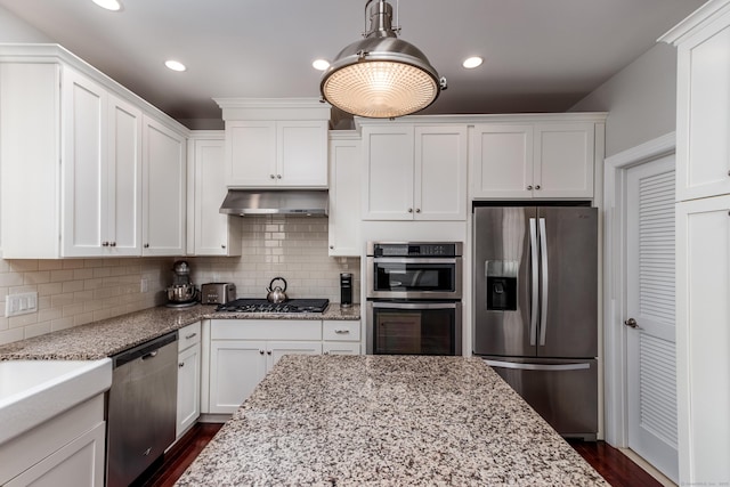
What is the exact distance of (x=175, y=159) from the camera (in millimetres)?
2834

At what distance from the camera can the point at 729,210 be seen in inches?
47.5

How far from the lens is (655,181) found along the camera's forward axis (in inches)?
88.4

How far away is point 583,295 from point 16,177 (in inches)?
142

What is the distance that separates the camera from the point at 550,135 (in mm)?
2604

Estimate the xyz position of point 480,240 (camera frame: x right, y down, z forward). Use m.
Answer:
(0.87, -0.03, 2.52)

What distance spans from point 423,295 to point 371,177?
1.02m

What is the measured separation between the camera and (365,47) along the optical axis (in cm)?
92

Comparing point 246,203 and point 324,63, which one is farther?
point 246,203

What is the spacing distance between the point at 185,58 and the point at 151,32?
0.29 metres

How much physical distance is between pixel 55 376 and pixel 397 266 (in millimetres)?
2038

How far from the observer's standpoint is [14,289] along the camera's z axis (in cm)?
184

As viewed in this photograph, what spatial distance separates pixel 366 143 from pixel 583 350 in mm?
2284

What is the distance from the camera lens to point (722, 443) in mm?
1239

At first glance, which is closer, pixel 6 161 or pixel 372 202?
pixel 6 161

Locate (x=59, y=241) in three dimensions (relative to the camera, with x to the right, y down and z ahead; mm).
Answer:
(-1622, -12, 1774)

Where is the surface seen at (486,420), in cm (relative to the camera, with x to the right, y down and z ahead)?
(37, 54, 101)

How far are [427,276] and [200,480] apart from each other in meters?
2.07

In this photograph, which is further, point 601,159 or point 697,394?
point 601,159

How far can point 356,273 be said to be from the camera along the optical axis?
325 centimetres

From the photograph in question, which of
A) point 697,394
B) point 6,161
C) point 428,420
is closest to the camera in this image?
point 428,420

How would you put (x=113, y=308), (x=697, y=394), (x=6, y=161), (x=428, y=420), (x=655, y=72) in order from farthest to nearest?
(x=113, y=308)
(x=655, y=72)
(x=6, y=161)
(x=697, y=394)
(x=428, y=420)

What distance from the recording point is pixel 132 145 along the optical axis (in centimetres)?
232
